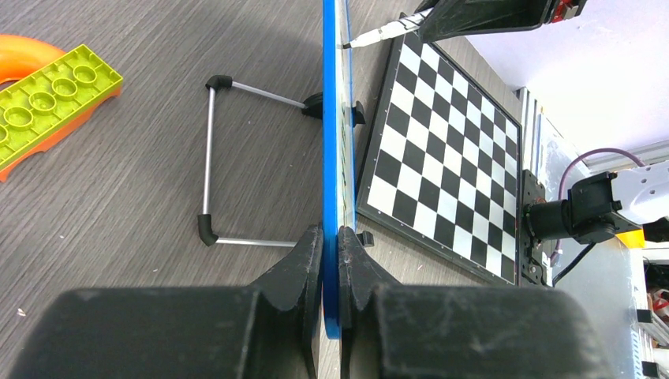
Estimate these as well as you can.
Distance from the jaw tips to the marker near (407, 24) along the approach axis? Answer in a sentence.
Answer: Measured along the approach axis, the fingertips are short of the marker near (407, 24) by 0.153m.
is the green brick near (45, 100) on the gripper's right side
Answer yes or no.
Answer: no
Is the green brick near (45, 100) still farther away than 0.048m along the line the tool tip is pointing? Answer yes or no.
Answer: yes
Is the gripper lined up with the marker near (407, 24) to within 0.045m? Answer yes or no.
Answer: no
